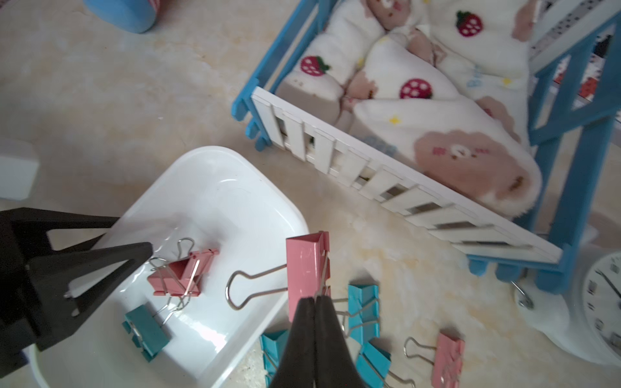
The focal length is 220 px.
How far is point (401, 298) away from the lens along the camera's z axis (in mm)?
252

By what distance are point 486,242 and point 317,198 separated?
0.582 ft

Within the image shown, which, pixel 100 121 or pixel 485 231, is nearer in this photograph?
pixel 485 231

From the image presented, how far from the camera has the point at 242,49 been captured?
12.58 inches

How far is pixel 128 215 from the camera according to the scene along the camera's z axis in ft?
0.680

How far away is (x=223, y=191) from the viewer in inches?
10.81

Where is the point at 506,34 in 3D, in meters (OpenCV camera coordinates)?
(0.216, -0.163, 0.241)

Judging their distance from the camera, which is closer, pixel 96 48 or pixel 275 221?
pixel 275 221

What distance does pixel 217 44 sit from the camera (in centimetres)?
32.2

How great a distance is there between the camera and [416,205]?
0.674 ft

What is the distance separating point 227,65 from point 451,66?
303 mm

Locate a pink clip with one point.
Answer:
[307,268]

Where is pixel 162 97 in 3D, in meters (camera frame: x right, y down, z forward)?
(-0.212, -0.124, 0.307)

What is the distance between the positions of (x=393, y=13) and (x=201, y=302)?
1.309 feet

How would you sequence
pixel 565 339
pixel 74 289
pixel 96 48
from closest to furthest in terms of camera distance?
pixel 74 289
pixel 565 339
pixel 96 48

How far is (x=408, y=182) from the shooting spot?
0.592 ft

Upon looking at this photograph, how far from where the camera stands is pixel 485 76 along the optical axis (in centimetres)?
26.0

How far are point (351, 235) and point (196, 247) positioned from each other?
190 mm
